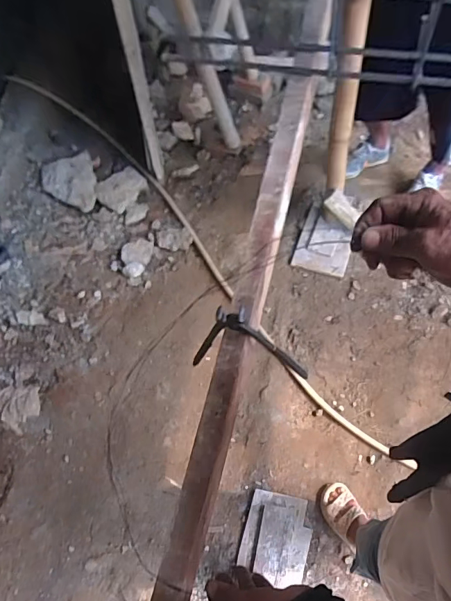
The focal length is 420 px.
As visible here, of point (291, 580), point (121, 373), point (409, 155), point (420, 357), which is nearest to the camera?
point (291, 580)

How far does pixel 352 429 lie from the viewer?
1.407m

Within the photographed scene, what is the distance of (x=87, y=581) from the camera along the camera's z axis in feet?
4.110

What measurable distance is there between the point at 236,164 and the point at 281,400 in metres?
1.325

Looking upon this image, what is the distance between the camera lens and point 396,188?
7.148 feet

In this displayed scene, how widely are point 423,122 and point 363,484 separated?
1.860 m

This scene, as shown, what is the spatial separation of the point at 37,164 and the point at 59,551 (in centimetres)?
186.2

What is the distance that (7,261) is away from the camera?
6.856ft

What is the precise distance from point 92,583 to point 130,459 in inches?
16.90

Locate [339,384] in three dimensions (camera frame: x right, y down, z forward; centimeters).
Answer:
(42.7, 31.4, 151.3)

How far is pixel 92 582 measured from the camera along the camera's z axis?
1249 mm

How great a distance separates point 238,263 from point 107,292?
57.7 centimetres

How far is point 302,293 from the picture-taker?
171.6 centimetres

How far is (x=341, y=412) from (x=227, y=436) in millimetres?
999

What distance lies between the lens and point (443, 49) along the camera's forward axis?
2.767 ft

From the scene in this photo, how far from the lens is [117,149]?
270.5 cm

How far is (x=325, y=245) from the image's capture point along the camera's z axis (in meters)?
1.816

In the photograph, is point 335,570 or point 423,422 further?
point 423,422

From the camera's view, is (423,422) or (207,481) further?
(423,422)

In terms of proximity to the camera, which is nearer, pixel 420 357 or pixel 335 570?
pixel 335 570

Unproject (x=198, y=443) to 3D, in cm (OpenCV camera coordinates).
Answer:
(-3.7, 19.9, 56.2)

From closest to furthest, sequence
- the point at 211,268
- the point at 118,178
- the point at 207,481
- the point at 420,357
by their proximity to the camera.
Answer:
the point at 207,481 → the point at 420,357 → the point at 211,268 → the point at 118,178

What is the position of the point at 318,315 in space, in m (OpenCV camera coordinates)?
(0.368, 0.074, 1.670)
